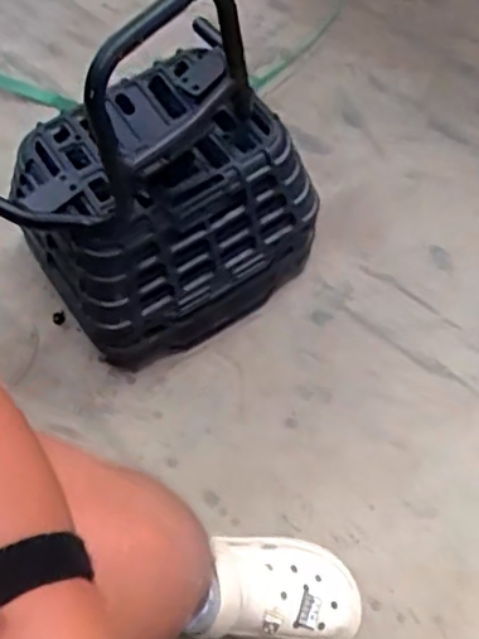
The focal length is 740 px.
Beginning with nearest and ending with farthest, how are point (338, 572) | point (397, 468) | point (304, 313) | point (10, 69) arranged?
point (338, 572) → point (397, 468) → point (304, 313) → point (10, 69)

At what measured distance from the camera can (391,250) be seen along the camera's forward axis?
3.372 ft

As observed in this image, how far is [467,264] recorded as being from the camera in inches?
40.83

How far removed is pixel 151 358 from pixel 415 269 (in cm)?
37.4

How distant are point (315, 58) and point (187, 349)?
1.587 ft

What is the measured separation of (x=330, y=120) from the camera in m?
1.095

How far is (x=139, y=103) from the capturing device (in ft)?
2.805

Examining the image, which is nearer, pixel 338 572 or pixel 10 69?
pixel 338 572

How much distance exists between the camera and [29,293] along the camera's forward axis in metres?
0.983

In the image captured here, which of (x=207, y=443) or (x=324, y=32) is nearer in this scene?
(x=207, y=443)

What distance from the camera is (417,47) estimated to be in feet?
3.868

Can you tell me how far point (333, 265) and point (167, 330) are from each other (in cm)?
25.4

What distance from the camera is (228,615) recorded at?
2.425ft

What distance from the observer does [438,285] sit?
1.014 meters

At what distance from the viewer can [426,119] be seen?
111.9cm

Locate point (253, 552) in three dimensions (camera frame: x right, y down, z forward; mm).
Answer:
(16, 258, 801)

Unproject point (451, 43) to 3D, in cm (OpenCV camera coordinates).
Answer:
(31.5, -40.8, 117.2)

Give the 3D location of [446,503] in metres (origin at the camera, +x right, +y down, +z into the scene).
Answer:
(0.247, 0.220, 0.880)

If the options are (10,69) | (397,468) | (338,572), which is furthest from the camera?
(10,69)

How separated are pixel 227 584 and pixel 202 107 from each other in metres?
0.508

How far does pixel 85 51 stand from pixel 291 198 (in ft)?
1.555

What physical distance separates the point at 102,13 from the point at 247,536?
0.804 m

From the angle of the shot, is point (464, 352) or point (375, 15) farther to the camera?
point (375, 15)
